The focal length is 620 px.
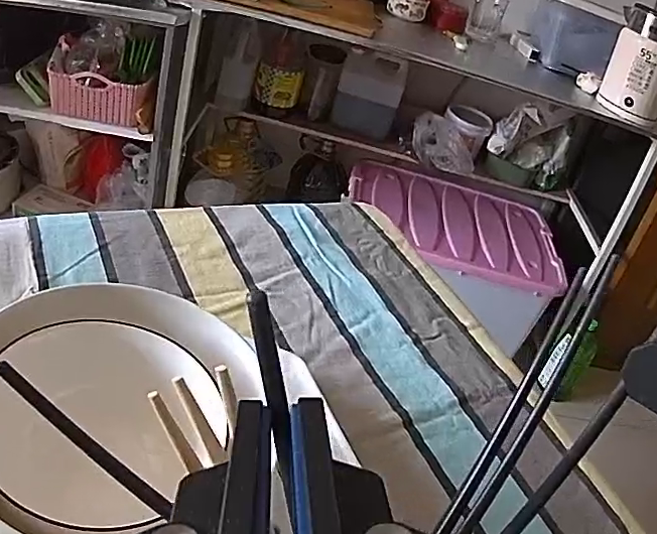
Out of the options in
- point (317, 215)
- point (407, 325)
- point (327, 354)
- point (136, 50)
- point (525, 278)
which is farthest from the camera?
point (525, 278)

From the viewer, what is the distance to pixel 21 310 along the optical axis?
0.28 meters

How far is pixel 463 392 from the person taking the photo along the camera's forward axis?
438 mm

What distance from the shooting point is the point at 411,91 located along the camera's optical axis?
156.5 cm

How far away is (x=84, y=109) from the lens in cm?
120.0

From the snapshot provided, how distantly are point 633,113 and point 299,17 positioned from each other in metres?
0.71

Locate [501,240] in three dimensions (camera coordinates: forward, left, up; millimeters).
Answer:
(1442, -413, 62)

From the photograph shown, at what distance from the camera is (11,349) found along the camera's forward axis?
0.878ft

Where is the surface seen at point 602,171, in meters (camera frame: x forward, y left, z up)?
(1.507, -0.723, 0.246)

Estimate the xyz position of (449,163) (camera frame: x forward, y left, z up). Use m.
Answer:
(1.494, -0.301, 0.252)

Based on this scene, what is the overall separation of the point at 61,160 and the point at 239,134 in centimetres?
47.2

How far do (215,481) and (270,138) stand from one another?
158.6 cm

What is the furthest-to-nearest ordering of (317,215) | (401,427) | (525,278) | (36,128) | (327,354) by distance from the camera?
(36,128), (525,278), (317,215), (327,354), (401,427)

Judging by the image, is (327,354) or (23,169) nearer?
(327,354)

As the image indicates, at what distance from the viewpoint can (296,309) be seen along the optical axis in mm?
468

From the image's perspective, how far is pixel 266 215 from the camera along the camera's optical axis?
56.3cm

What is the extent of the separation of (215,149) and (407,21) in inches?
22.43

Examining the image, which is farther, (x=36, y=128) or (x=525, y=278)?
(x=36, y=128)

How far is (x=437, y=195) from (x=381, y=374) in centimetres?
117.7

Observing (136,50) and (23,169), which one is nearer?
(136,50)

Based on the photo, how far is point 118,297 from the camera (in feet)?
1.02

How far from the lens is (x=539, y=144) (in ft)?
5.02

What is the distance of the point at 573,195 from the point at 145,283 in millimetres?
1410
